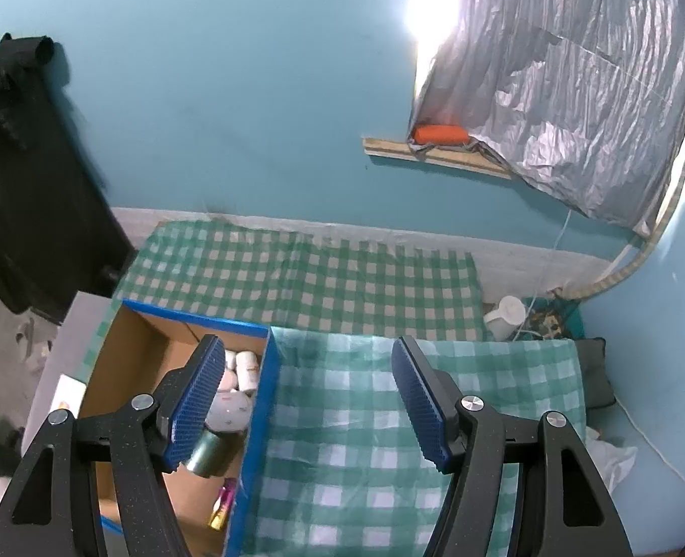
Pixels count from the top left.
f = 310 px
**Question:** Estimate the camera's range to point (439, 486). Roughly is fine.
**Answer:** 34 centimetres.

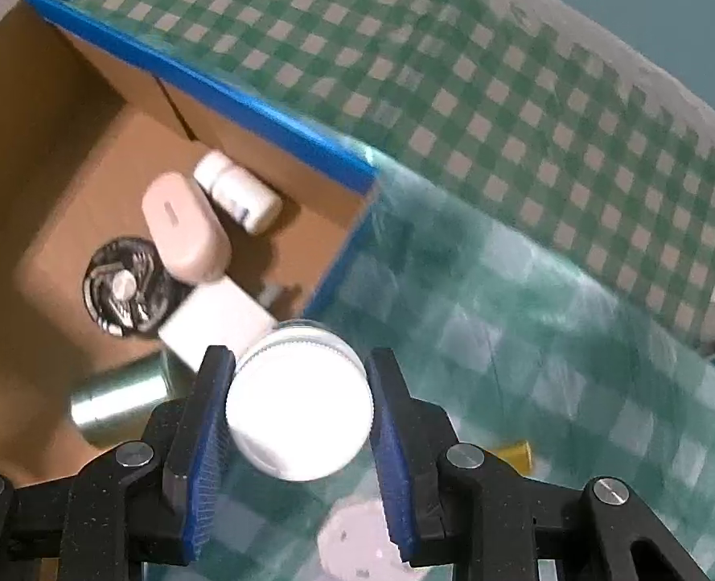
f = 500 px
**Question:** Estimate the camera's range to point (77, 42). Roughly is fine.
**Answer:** 22 centimetres.

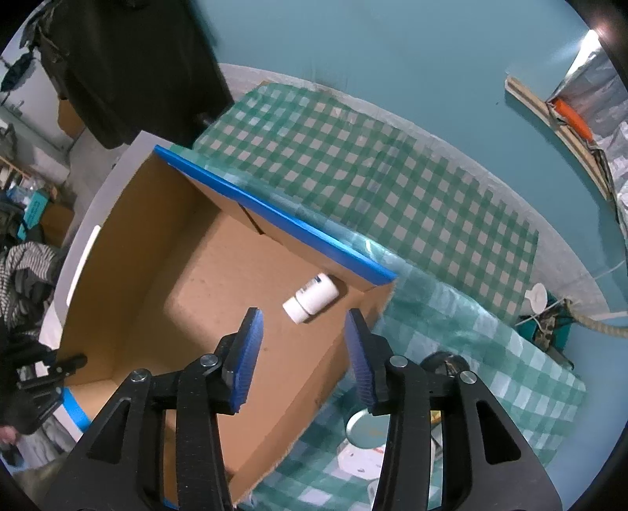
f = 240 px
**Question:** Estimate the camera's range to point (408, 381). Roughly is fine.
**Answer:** 6 centimetres.

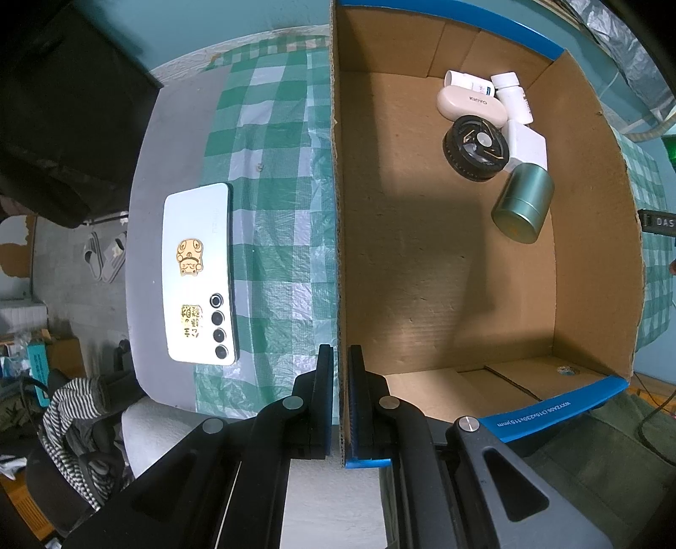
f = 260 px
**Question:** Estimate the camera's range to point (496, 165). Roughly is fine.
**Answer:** 17 centimetres.

